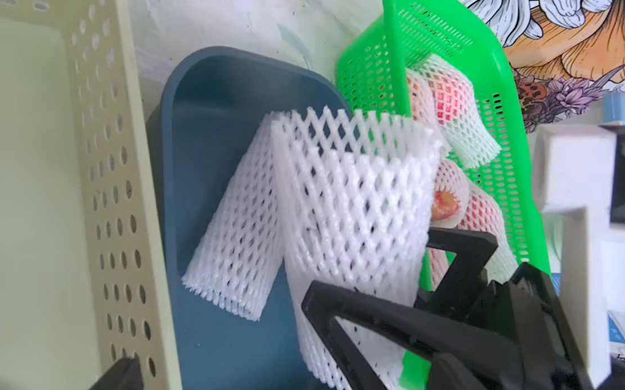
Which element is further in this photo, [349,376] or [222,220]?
[222,220]

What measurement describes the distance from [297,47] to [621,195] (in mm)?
286

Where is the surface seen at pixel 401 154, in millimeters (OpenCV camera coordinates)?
(40, -18, 174)

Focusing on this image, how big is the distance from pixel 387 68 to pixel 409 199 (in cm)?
18.0

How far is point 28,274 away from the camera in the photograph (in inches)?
7.49

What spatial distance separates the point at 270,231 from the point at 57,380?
5.53 inches

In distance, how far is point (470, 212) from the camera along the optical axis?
42.2 cm

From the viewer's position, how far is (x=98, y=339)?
20.7 cm

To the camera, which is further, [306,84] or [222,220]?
[306,84]

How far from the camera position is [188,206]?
258 mm

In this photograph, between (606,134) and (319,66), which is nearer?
(606,134)

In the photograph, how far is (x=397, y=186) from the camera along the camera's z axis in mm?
167

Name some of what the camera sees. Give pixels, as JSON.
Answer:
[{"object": "white diamond-mesh foam net", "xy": [351, 215]}]

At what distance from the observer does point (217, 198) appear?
27.4cm

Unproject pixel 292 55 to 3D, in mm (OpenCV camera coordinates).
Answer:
(-20, -127, 354)

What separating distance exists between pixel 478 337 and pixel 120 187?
160mm

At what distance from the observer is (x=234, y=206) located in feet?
0.848

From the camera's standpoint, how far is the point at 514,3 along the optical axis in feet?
1.788
